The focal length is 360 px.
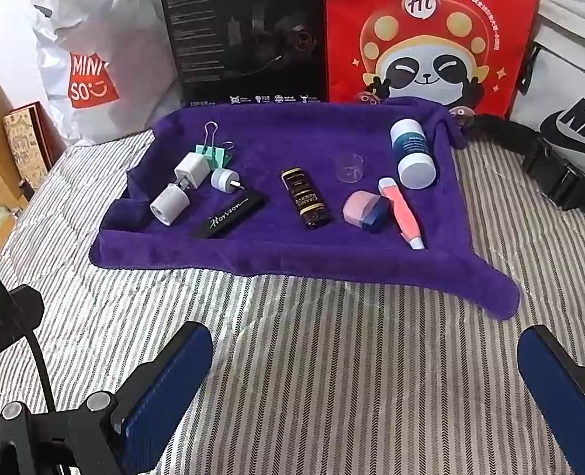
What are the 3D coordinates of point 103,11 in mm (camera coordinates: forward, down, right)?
(320, -254, -241)

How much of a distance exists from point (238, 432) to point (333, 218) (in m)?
0.201

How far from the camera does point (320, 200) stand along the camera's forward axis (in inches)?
13.07

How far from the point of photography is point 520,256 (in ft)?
0.894

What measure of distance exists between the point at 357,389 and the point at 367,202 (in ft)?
0.520

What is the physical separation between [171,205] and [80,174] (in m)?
0.228

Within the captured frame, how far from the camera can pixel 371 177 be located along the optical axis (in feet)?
1.159

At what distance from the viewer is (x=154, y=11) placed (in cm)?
38.9

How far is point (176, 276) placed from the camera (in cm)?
31.7

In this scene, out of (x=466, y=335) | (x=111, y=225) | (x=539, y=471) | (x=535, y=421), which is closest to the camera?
(x=539, y=471)

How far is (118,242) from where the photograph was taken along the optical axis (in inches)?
12.25

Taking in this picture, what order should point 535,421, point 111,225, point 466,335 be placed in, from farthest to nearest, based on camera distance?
point 111,225
point 466,335
point 535,421

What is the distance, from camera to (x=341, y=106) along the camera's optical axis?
15.22 inches

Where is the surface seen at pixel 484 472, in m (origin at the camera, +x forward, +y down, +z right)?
(0.174, 0.159, 0.116)

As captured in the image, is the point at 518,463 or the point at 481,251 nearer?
the point at 518,463

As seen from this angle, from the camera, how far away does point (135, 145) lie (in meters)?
0.469

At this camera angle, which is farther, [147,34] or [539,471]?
[147,34]

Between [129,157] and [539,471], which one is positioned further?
[129,157]

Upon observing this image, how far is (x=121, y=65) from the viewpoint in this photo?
14.77 inches

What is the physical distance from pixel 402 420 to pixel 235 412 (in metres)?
0.117

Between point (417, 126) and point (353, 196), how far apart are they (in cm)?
11.3

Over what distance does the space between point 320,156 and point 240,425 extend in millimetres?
278

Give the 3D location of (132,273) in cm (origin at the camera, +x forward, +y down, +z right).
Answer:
(32.7, 3.5, -15.9)
